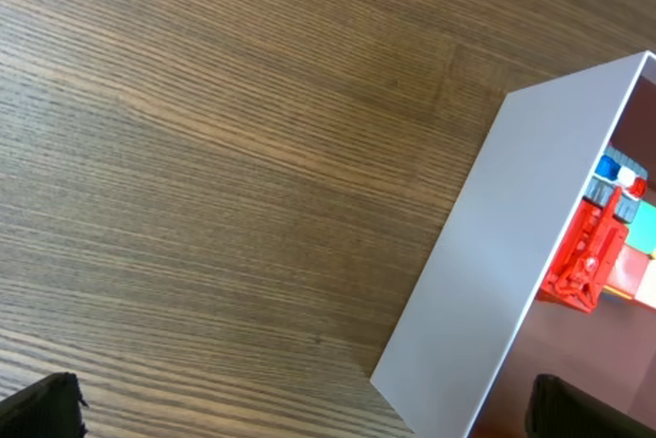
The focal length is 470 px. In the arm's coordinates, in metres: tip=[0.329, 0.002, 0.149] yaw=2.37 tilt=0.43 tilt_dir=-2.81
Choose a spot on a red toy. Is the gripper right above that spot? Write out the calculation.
Red toy: at (597, 233)
Where the gripper would land: (245, 272)
Offset right in the image ≈ 0.157 m
Offset up in the image ≈ 0.026 m
Image right, in the arm's axes = (cos(yaw), sin(yaw)) = (cos(2.37), sin(2.37)) = (-0.717, 0.697)
Image up, in the arm's axes = (-sin(yaw), cos(yaw)) = (-0.697, -0.717)
Move = offset right * image right + offset up * image up = 0.157 * (-0.717, 0.697) + 0.026 * (-0.697, -0.717) = (-0.131, 0.091) m
Target = tip + move = (0.329, 0.002) + (-0.131, 0.091) = (0.198, 0.093) m
Distance to move = sqrt((-0.131)^2 + 0.091^2) = 0.160 m
Lined up (within 0.02 m)? 0.160 >= 0.02, so no
